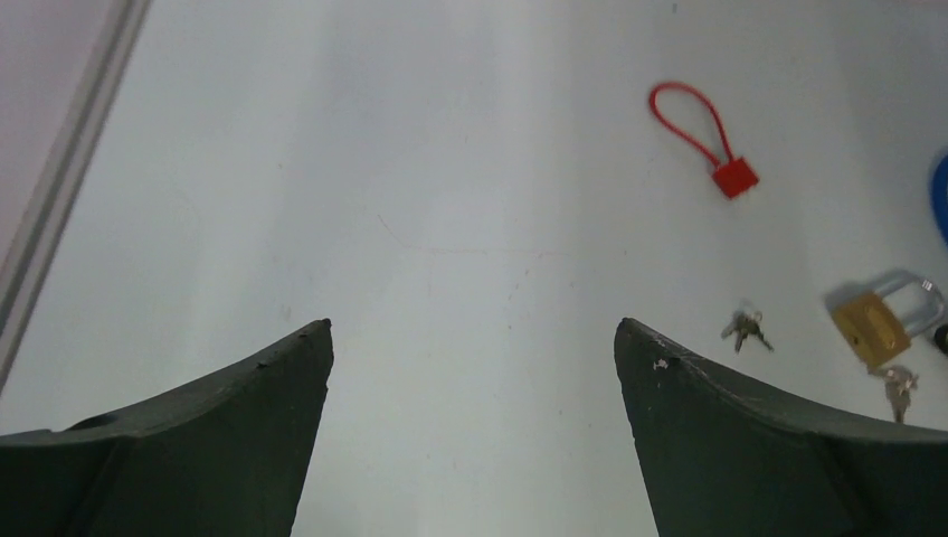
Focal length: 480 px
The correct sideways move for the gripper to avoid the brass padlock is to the left.
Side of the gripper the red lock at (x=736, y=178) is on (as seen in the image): right
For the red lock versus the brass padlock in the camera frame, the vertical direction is up.
